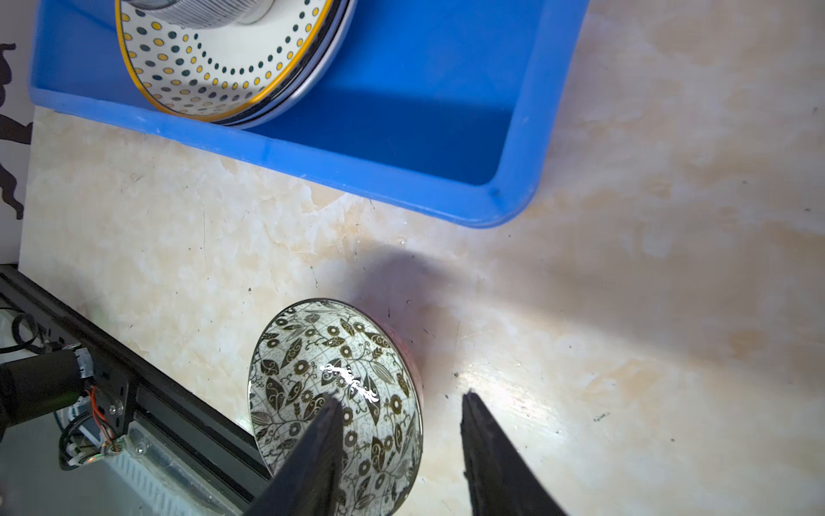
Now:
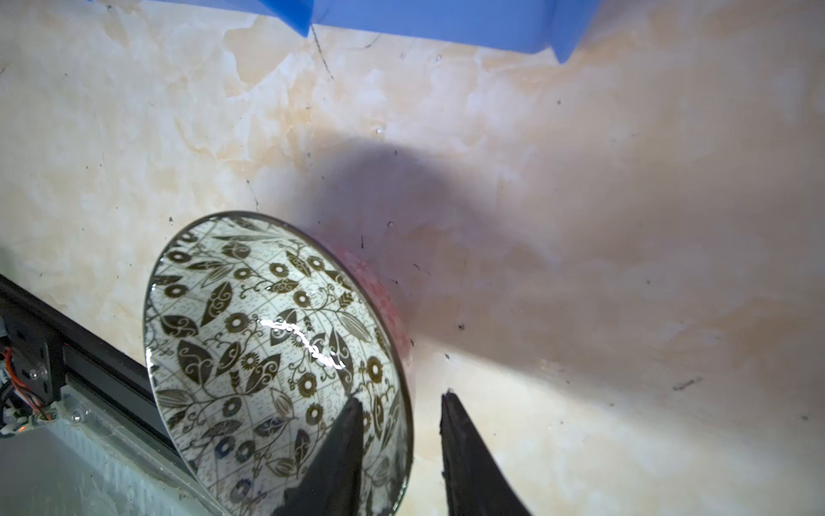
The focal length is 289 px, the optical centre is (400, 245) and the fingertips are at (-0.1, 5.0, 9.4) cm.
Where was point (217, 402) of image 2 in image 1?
[285, 424]
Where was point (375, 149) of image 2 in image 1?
[399, 253]
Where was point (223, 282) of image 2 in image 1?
[298, 338]
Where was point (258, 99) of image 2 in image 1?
[324, 216]
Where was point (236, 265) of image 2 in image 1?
[308, 327]
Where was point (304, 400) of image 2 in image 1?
[343, 428]
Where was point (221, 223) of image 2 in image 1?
[313, 304]
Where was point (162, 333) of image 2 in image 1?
[259, 371]
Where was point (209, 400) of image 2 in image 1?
[281, 422]
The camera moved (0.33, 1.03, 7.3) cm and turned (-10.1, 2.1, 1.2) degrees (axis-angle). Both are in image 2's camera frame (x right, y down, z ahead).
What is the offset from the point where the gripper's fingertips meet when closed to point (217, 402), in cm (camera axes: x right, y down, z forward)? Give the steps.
In image 1: (285, 424)
Lens distortion: small
Corrected for the turn = (285, 424) rotated by (10.1, -2.1, -1.2) degrees = (286, 364)
Shift in x = 286 − 217 = 69 px
Pixels from centre = 286 − 400 = -114 px
Depth = (focal length × move right − pixels from centre × move ahead) / shift = (289 × 0.33 − (-114) × 7.3) / 69 = (95.37 − (-832.2)) / 69 = 927.57 / 69 = 13.4 cm
Right of the camera ≈ -8.5 cm
Down from the camera ≈ 6.8 cm
From the fingertips = (right, down, depth) − fingertips = (-8.5, 6.8, 13.4) − (-0.1, 5.0, 9.4) = (-8.4, 1.8, 4.0) cm
Between the fingers? no
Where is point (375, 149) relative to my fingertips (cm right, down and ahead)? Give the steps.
In image 1: (399, 253)
Lens distortion: small, but non-square pixels can throw off triangulation
Estimated depth ≈ 13.2 cm
Right of the camera ≈ -1.1 cm
Down from the camera ≈ -4.1 cm
From the fingertips = (right, down, depth) − fingertips = (-1.1, -4.1, 13.2) − (-0.1, 5.0, 9.4) = (-1.0, -9.1, 3.8) cm
Between the fingers? no
